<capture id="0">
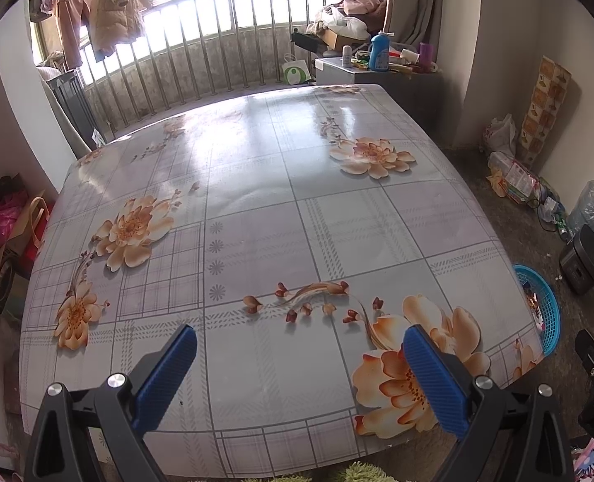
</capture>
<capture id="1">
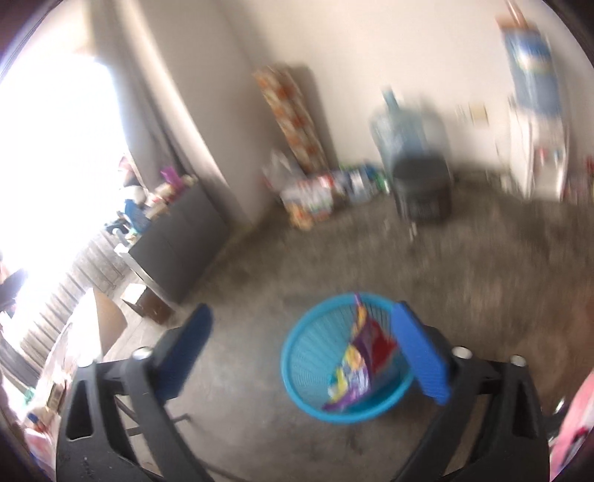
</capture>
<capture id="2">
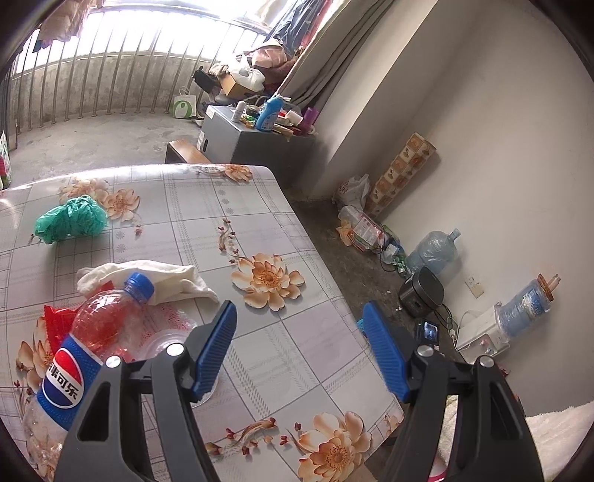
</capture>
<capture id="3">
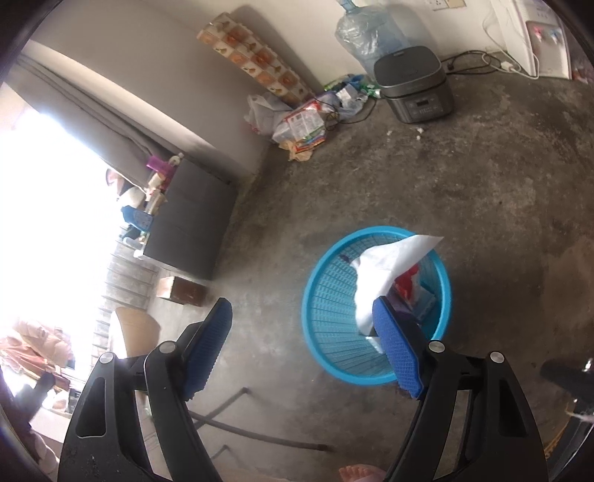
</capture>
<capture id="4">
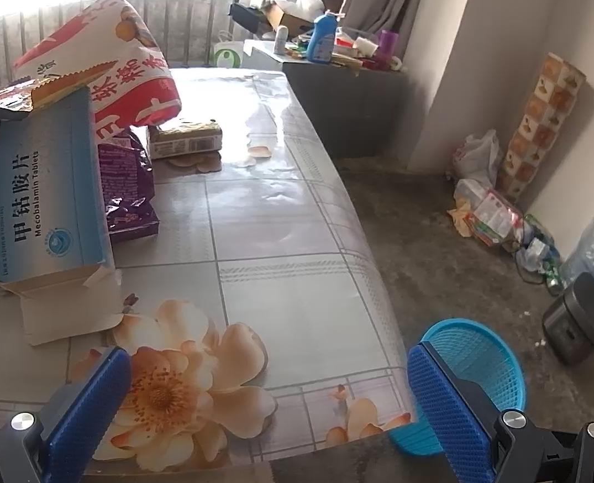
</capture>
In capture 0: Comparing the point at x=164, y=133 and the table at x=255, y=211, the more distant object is the point at x=164, y=133.
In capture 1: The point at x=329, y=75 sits 1039 millimetres from the camera.
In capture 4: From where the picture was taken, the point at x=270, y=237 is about 266 millimetres away.
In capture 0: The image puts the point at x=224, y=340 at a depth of 175 millimetres.
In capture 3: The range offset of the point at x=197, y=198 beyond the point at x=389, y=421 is 728 millimetres.
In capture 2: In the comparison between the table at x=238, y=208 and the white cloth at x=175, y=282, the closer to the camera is the white cloth.
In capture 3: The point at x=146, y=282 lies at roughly 2021 millimetres from the camera.
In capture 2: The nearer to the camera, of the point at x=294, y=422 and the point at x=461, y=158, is the point at x=294, y=422.
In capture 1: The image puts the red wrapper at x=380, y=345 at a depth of 352 millimetres.
